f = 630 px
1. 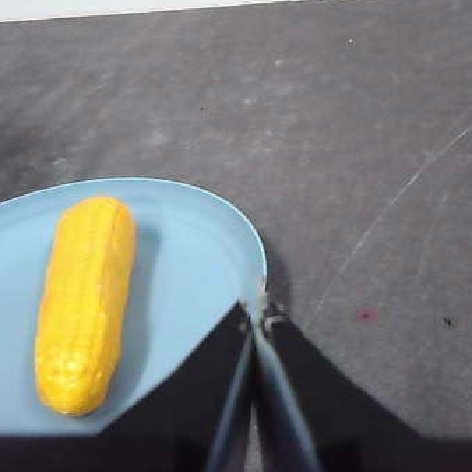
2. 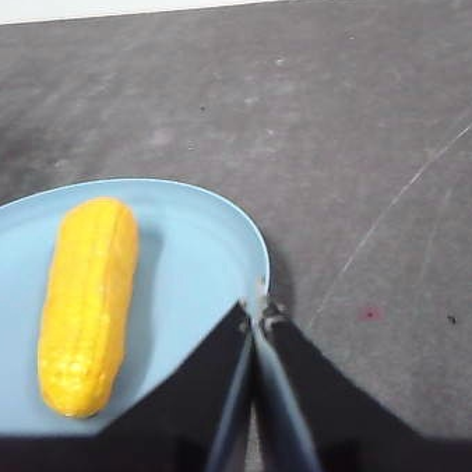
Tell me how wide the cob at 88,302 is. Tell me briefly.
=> My estimate is 36 millimetres.
